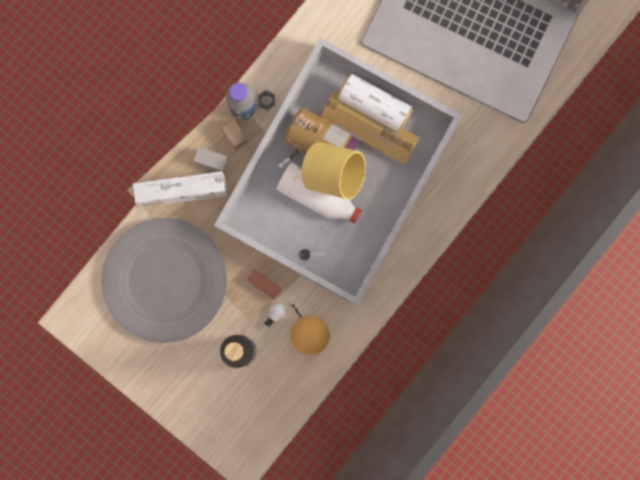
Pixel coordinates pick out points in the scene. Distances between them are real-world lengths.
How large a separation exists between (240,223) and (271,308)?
17.2cm

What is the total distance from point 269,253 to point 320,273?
0.123 meters

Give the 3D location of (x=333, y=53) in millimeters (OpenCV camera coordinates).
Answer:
(25, -347, 2554)

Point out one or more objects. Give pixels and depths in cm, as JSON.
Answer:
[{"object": "bulb", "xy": [275, 314], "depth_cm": 254.8}, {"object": "mug", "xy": [333, 170], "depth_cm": 242.4}]

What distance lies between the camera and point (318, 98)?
2.602 m

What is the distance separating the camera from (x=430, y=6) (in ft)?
8.555

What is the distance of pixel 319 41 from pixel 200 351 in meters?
0.619

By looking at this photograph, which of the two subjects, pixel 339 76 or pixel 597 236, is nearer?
pixel 597 236

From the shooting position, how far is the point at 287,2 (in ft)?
11.174

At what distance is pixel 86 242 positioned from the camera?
335.7 centimetres

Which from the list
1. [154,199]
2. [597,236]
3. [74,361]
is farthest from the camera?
[74,361]

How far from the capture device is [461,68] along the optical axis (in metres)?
2.600

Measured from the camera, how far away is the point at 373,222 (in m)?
2.584

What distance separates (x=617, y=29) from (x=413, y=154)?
460 mm

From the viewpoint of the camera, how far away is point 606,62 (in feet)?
11.153

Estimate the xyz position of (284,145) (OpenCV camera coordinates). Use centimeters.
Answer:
(-6.7, -17.9, 259.5)

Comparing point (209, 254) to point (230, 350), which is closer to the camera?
point (230, 350)

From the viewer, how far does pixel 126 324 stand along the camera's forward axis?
100.63 inches
